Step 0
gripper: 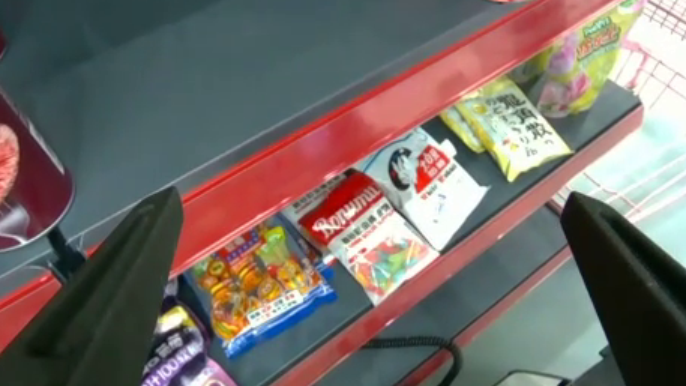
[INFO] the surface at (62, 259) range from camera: 10 inches
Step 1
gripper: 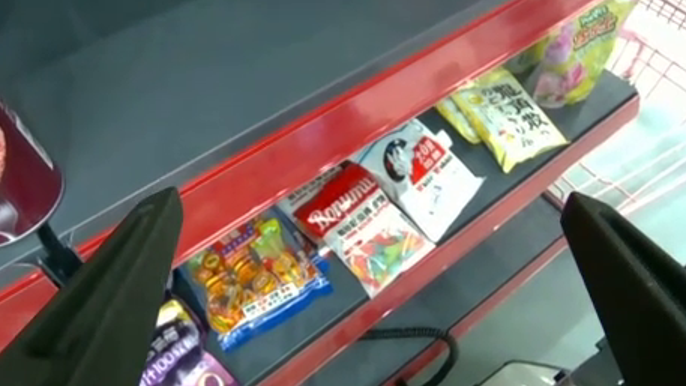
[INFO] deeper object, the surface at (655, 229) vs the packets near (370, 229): The surface at (655, 229)
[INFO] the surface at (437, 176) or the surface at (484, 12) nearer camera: The surface at (484, 12)
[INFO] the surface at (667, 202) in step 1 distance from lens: 53 inches
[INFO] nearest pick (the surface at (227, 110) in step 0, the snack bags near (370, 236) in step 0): The surface at (227, 110) in step 0
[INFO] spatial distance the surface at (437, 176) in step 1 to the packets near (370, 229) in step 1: 6 inches
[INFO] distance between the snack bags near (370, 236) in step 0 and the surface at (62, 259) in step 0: 19 inches
